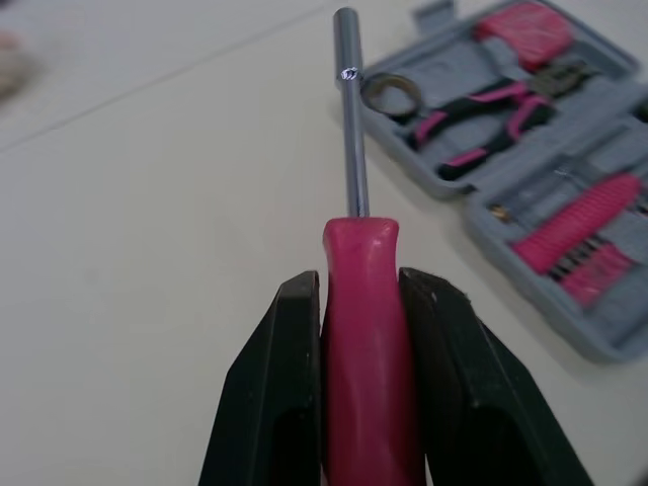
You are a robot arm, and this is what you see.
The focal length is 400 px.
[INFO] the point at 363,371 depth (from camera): 7.3 cm
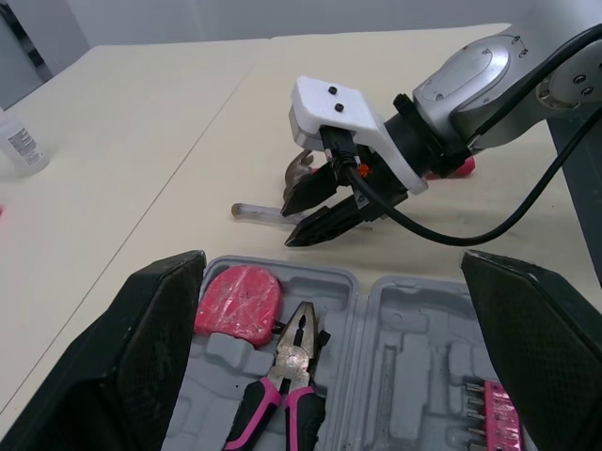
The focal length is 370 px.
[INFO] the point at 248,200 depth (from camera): 36.6 cm
